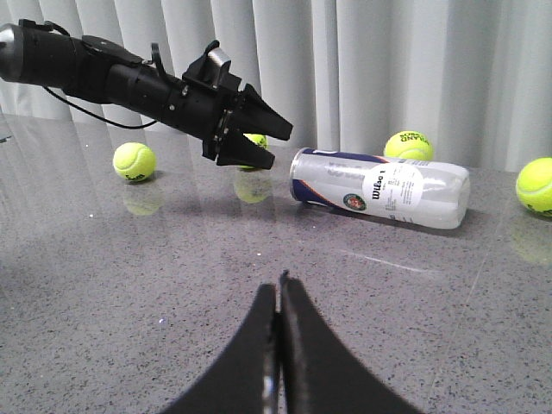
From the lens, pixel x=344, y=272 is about 436 mm away.
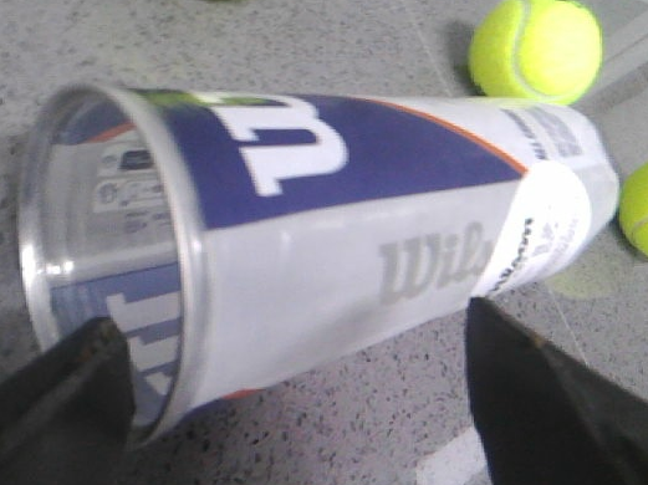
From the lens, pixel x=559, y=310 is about 308 mm away.
